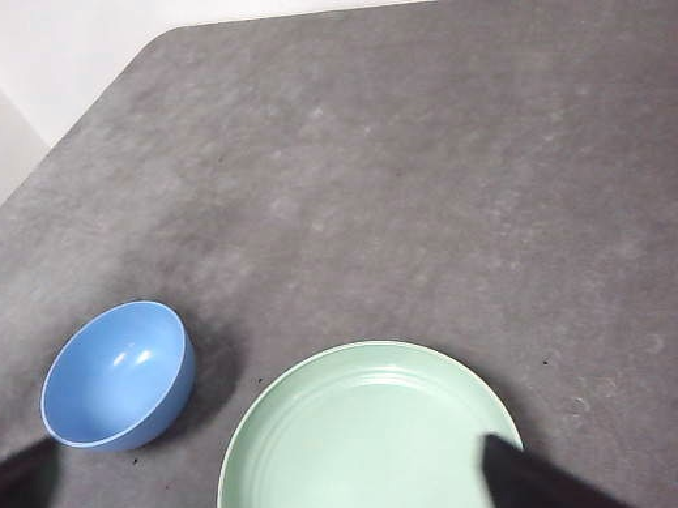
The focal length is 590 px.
Q1. distance camera the plate at (365, 485)
Round it. Use a full sentence.
A1. Relative to the camera, the plate at (365, 485) sits at a depth of 39 cm.

Q2. Compute the depth of the bowl at (118, 374) in camera coordinates. Round it. Use a full sentence.
A2. The picture puts the bowl at (118, 374) at a depth of 53 cm.

Q3. Looking at the picture, what's the actual width of the bowl at (118, 374)? Round it. Use a full sentence.
A3. Edge to edge, the bowl at (118, 374) spans 13 cm.

